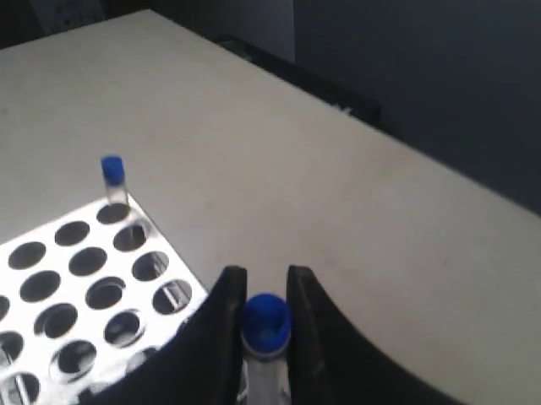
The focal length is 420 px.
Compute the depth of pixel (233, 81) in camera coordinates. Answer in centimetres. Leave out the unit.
58.5
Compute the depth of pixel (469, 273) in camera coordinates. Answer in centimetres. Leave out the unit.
32.8
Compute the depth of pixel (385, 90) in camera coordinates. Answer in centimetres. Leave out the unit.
84.7
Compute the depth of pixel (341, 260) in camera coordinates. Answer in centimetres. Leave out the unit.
34.2
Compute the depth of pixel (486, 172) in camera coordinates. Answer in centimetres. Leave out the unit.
72.7
